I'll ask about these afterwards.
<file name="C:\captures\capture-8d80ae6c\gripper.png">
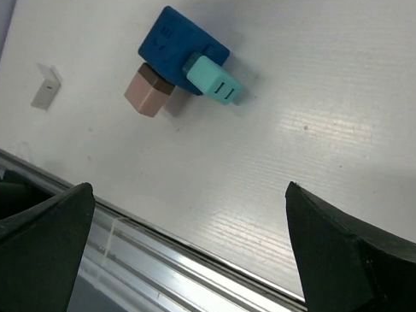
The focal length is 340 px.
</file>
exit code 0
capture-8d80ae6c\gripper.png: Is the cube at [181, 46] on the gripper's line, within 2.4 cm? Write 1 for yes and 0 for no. 0
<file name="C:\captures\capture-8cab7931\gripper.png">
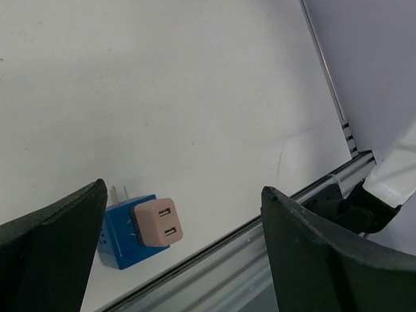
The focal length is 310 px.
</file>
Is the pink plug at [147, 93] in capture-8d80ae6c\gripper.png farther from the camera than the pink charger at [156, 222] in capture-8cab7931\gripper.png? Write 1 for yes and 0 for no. 1
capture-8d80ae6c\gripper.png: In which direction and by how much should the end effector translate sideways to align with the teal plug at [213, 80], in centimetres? right: 1.6 cm
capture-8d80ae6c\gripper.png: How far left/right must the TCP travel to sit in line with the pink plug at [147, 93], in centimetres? left: 5.1 cm
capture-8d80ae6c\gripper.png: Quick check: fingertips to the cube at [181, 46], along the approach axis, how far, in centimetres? 19.9 cm
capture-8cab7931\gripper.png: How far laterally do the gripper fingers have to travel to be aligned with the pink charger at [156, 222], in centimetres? left: 3.0 cm
